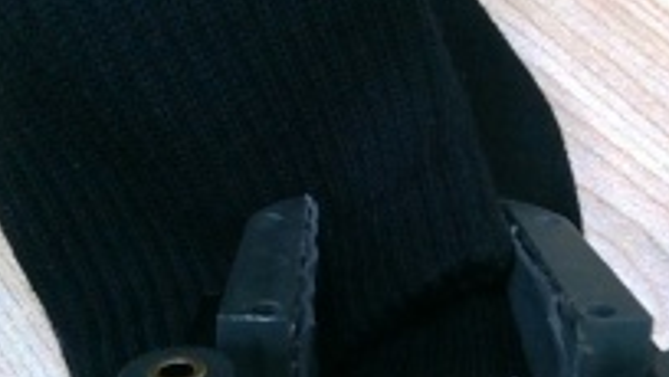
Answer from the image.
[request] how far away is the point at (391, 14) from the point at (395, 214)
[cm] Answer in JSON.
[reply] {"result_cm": 2.5}
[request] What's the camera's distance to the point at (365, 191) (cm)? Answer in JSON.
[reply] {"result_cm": 9.3}
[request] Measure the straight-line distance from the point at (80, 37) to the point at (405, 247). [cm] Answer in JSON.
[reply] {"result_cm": 4.6}
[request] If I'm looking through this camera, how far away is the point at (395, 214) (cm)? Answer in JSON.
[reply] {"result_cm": 9.1}
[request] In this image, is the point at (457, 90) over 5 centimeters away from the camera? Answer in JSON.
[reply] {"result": true}
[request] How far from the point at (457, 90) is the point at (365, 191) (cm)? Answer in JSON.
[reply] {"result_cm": 1.8}
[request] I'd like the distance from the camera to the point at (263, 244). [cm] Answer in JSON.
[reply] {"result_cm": 8.3}
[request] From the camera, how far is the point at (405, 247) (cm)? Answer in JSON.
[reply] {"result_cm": 8.9}
